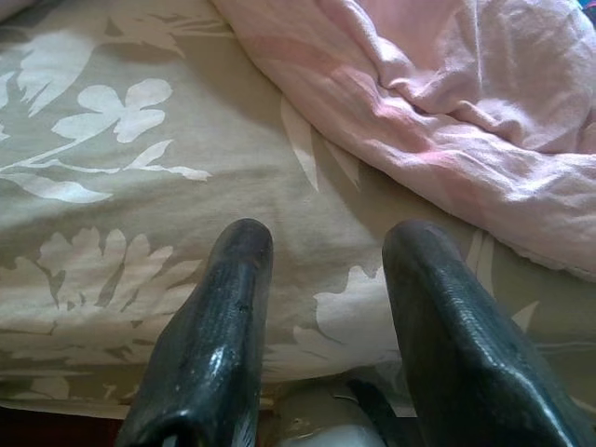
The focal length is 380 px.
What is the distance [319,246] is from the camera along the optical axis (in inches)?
6.43

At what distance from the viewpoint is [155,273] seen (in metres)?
0.16

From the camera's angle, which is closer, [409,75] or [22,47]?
[409,75]

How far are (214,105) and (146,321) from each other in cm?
10.4

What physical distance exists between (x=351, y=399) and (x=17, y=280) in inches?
6.95

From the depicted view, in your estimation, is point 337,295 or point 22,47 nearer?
point 337,295

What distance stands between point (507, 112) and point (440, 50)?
0.04 meters

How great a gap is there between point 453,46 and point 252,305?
15.0 centimetres

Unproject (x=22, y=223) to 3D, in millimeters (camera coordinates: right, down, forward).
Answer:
(-117, 0, 157)

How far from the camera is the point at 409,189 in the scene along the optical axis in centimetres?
16.6

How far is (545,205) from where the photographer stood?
0.476 ft

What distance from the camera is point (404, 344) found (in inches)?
3.36

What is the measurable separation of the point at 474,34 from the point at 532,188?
0.230 feet

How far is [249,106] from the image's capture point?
17.8 centimetres

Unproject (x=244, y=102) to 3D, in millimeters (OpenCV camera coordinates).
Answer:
(-27, -58, 179)

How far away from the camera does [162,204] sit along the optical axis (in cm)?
16.1

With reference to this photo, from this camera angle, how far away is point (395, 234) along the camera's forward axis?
9.4 cm

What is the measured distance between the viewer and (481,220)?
15.3cm

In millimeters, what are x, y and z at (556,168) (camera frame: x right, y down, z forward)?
(103, -22, 148)

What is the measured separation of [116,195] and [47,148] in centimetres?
3.9
